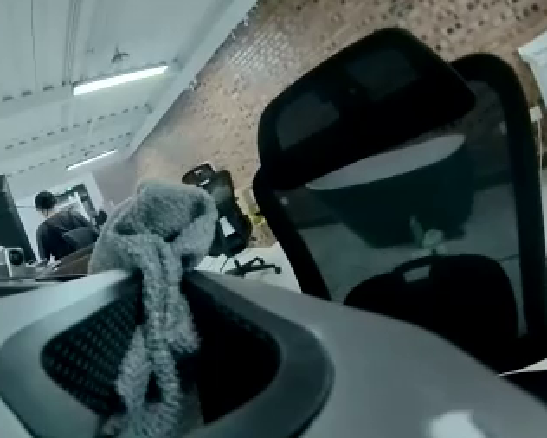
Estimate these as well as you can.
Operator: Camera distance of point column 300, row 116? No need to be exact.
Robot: It's roughly 0.5 meters from the lens.
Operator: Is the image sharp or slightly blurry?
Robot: Slightly blurry
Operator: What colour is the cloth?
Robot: The cloth is grey.
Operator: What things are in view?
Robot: Chairs, a cloth, a person, ceiling lights, a brick wall
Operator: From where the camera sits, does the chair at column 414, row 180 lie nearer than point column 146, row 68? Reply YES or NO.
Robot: YES
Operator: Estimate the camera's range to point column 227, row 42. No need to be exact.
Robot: 2.6 meters, roughly.
